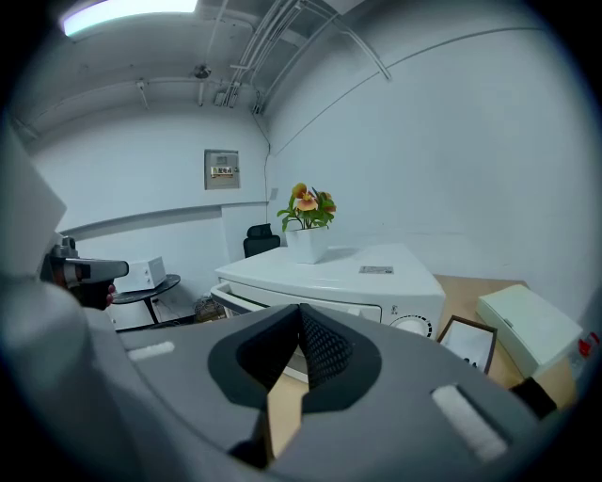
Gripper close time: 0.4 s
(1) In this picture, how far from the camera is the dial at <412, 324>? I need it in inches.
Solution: I'd estimate 4.6 inches.
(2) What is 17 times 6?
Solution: 102
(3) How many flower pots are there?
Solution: One
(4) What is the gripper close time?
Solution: The gripper close time is 0.4 s.
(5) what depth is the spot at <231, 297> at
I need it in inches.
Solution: Approximately 8.4 inches.
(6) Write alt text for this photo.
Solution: A fisheye view past a gripper shows a potted plant on a white appliance in a white-walled room.
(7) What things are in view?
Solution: A gripper, a white appliance, a potted plant, a black chair, a small round table, boxes, a wall panel, ceiling pipes and a light are in view.
